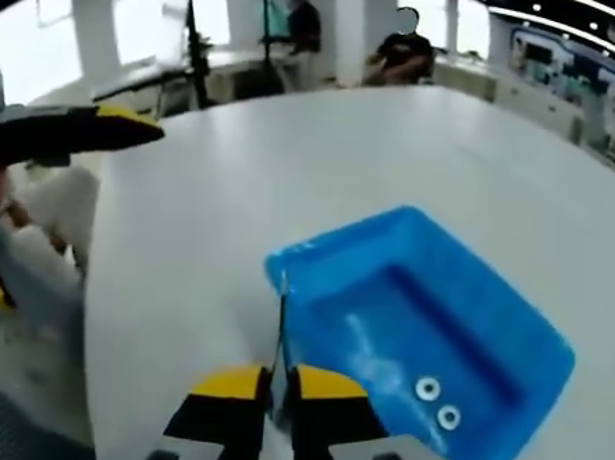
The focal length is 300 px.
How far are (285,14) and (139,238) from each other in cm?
179.4

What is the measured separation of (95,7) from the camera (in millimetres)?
2094

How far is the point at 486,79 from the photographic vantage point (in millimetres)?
2203

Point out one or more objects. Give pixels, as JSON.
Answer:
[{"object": "tweezers", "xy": [281, 339]}]

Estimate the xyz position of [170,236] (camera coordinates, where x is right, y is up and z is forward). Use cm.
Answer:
(-13.7, -0.8, 27.2)

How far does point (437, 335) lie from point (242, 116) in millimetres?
577

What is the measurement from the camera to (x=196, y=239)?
0.269m

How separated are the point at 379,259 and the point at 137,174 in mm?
368

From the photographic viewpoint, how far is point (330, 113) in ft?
1.978

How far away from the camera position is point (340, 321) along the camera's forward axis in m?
0.197

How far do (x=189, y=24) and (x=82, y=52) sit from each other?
132.64 inches

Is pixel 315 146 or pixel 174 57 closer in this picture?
pixel 315 146

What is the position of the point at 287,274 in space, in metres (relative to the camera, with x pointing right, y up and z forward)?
(-0.012, -0.027, 0.179)

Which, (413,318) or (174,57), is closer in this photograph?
(413,318)

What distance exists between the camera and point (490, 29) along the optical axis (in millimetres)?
4008

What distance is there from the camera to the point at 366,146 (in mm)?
449

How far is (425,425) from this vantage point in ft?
0.442

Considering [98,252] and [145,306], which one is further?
[98,252]
